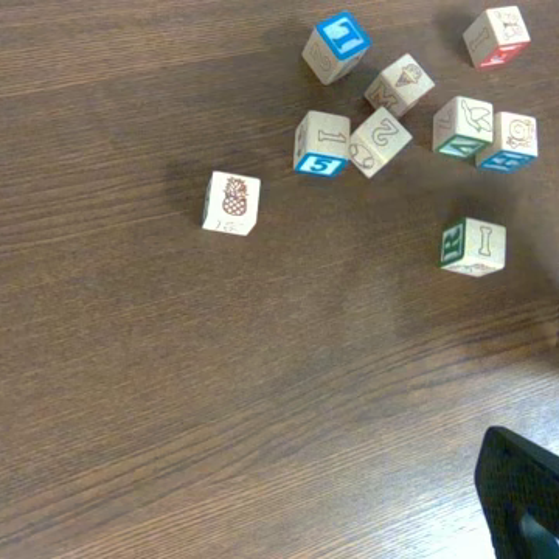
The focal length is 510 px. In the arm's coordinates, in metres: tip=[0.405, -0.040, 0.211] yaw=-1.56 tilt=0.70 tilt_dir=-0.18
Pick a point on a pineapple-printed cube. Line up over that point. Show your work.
Pineapple-printed cube: pixel (235, 188)
Where the gripper would land: (173, 416)
Offset right in the image ≈ 0.031 m
Offset up in the image ≈ 0.138 m
Image right, in the arm's axes = (cos(yaw), sin(yaw)) = (cos(-1.56), sin(-1.56)) = (0.011, -1.000)
Image up, in the arm's axes = (-sin(yaw), cos(yaw)) = (1.000, 0.011)
Move = offset right * image right + offset up * image up = 0.031 * (0.011, -1.000) + 0.138 * (1.000, 0.011) = (0.138, -0.029) m
Target = tip + move = (0.405, -0.040) + (0.138, -0.029) = (0.543, -0.069) m
Length of the move = sqrt(0.138^2 + (-0.029)^2) = 0.141 m
Already lined up (within 0.02 m)? 0.141 >= 0.02, so no
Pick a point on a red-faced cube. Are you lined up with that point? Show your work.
Red-faced cube: pixel (497, 36)
Where the gripper would land: (173, 416)
Offset right in the image ≈ 0.230 m
Offset up in the image ≈ 0.279 m
Image right, in the arm's axes = (cos(yaw), sin(yaw)) = (cos(-1.56), sin(-1.56)) = (0.011, -1.000)
Image up, in the arm's axes = (-sin(yaw), cos(yaw)) = (1.000, 0.011)
Move = offset right * image right + offset up * image up = 0.230 * (0.011, -1.000) + 0.279 * (1.000, 0.011) = (0.282, -0.227) m
Target = tip + move = (0.405, -0.040) + (0.282, -0.227) = (0.687, -0.267) m
Length of the move = sqrt(0.282^2 + (-0.227)^2) = 0.362 m
Lined up (within 0.02 m)? 0.362 >= 0.02, so no
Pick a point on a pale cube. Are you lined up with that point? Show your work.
Pale cube: pixel (472, 247)
Where the gripper would land: (173, 416)
Offset right in the image ≈ 0.193 m
Offset up in the image ≈ 0.111 m
Image right, in the arm's axes = (cos(yaw), sin(yaw)) = (cos(-1.56), sin(-1.56)) = (0.011, -1.000)
Image up, in the arm's axes = (-sin(yaw), cos(yaw)) = (1.000, 0.011)
Move = offset right * image right + offset up * image up = 0.193 * (0.011, -1.000) + 0.111 * (1.000, 0.011) = (0.113, -0.192) m
Target = tip + move = (0.405, -0.040) + (0.113, -0.192) = (0.518, -0.232) m
Length of the move = sqrt(0.113^2 + (-0.192)^2) = 0.223 m
Lined up (within 0.02 m)? 0.223 >= 0.02, so no
